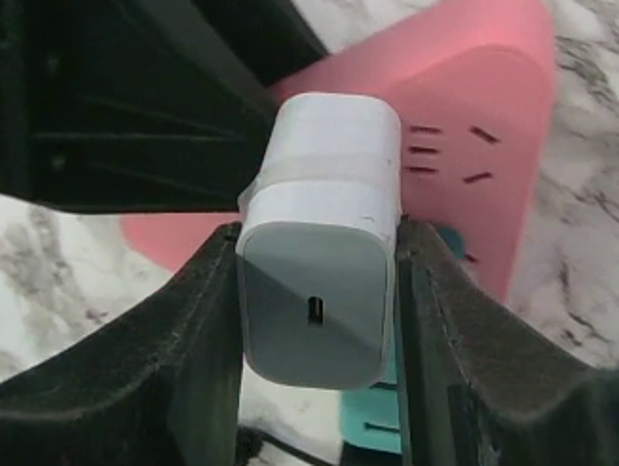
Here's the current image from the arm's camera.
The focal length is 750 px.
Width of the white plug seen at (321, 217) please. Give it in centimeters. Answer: 2.5
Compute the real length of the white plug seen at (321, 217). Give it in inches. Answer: 2.2
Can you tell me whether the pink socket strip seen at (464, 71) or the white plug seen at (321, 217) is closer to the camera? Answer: white plug
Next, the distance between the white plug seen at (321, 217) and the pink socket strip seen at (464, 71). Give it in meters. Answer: 0.064
